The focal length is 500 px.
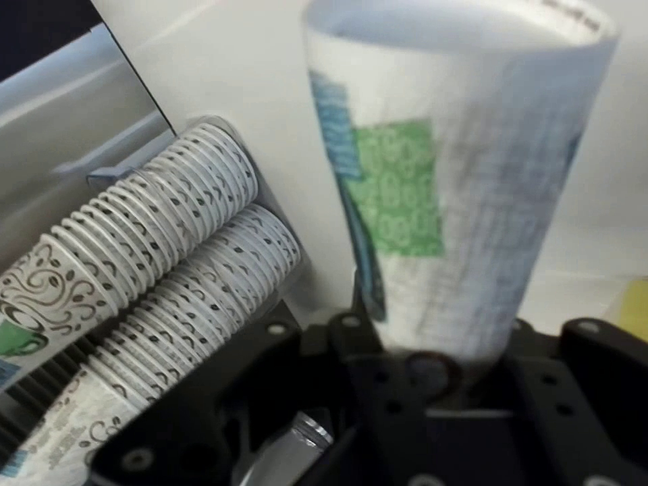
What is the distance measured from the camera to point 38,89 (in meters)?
0.431

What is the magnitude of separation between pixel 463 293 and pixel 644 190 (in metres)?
0.207

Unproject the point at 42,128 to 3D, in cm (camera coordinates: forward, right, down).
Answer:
(43.8, -25.5, -10.4)

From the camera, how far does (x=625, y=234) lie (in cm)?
28.3

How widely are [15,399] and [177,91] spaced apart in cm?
32.2

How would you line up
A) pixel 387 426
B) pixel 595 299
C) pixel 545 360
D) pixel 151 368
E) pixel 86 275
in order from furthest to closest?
pixel 151 368, pixel 86 275, pixel 595 299, pixel 545 360, pixel 387 426

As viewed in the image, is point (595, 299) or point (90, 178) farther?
point (90, 178)

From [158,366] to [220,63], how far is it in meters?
0.261

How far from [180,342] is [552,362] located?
375mm

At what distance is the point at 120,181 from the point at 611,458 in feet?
1.350

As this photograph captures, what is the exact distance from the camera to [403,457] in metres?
0.075

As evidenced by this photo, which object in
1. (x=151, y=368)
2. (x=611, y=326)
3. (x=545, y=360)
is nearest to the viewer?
(x=545, y=360)

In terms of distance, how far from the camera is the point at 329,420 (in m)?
0.123

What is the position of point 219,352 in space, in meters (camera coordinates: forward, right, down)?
(0.112, -0.024, 0.025)

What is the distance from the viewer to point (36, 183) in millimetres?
442

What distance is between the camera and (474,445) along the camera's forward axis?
89 millimetres

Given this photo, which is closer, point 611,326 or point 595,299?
point 611,326

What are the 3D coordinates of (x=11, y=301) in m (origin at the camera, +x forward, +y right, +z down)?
(0.350, -0.227, 0.042)

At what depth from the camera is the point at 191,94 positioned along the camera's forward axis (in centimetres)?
46.2

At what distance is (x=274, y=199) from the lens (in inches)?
19.73

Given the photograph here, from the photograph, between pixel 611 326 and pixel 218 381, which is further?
pixel 611 326

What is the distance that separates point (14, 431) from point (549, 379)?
1.594 feet

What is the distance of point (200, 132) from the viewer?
1.500 feet
